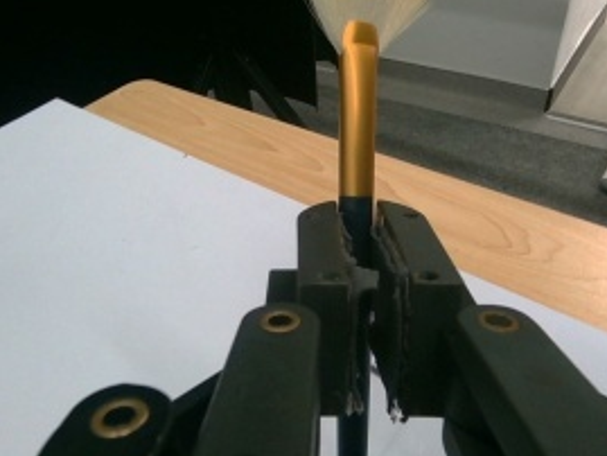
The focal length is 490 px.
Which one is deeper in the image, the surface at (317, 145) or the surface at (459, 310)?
the surface at (317, 145)
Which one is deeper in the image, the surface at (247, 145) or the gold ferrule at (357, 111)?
the surface at (247, 145)
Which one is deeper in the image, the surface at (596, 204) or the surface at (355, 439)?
the surface at (596, 204)
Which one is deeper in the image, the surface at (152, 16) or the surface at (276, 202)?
the surface at (152, 16)
